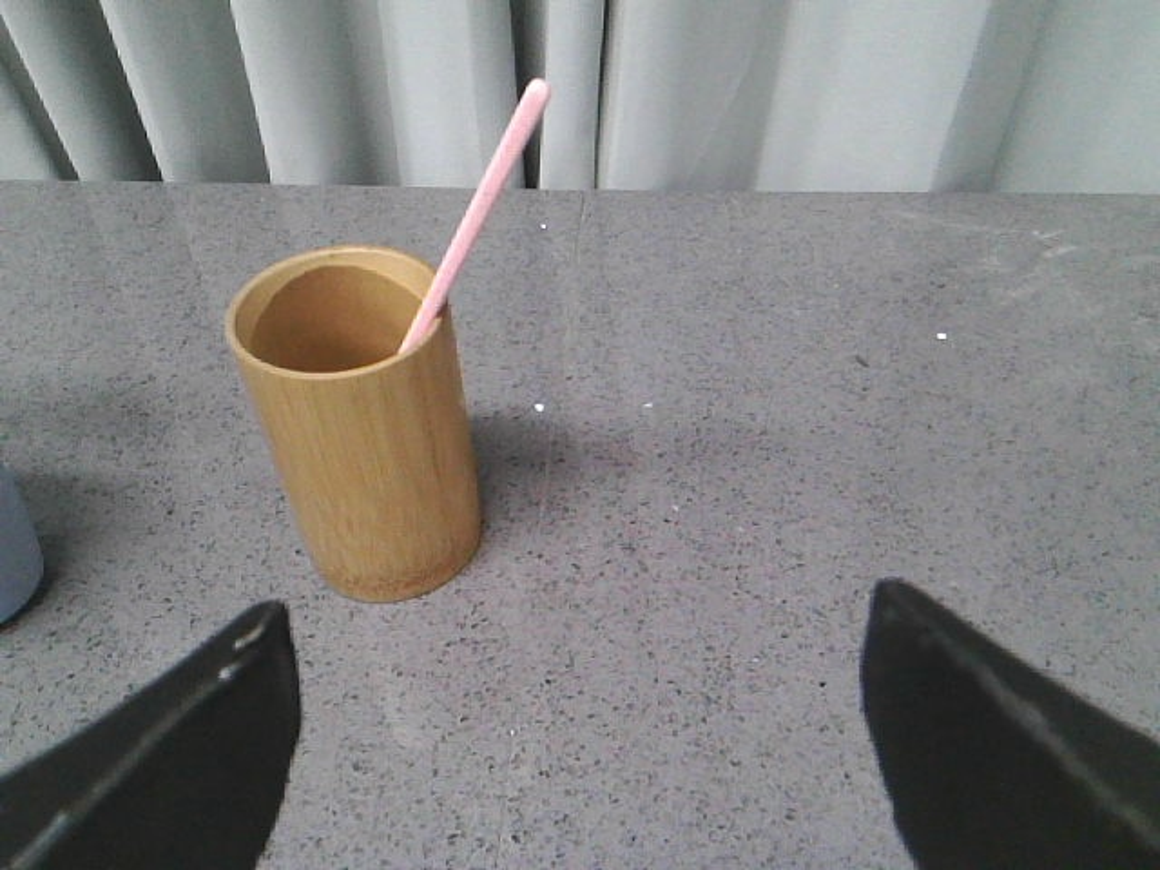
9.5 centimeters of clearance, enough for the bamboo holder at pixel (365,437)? yes
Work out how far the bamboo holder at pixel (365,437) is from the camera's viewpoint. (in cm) 31 centimeters
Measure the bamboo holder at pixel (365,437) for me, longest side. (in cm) 15 centimeters
